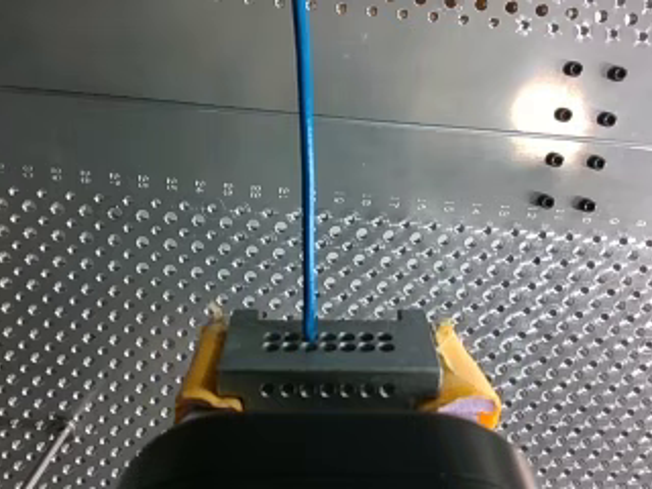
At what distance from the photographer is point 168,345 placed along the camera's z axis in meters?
0.474

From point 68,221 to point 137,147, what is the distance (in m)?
0.075

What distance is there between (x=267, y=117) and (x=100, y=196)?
0.132 metres

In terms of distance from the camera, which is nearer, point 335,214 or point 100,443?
point 335,214

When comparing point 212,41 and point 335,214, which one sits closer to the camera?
point 212,41

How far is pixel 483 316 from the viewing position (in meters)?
0.470

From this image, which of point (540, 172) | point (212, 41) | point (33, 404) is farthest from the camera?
point (33, 404)

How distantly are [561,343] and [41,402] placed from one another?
0.412 m

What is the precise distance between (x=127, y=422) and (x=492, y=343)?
0.297m

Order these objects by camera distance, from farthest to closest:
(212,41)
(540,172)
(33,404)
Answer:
1. (33,404)
2. (540,172)
3. (212,41)

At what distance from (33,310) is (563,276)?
1.311ft

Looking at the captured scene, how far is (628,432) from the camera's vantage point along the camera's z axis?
0.501m

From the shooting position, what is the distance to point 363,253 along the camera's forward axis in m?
0.452

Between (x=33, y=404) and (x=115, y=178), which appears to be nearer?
(x=115, y=178)

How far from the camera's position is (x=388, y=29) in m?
0.409

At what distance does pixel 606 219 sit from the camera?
44.9 cm

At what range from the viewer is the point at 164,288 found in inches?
17.97

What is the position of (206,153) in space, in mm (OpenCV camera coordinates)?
(-83, -63, 429)

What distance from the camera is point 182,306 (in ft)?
1.521

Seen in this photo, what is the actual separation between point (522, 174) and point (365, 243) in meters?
0.121

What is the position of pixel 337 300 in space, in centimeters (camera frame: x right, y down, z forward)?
(0.8, 4.2, 46.2)

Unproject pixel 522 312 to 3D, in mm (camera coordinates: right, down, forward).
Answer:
(150, 52, 470)

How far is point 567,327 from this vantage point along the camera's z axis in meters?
0.474
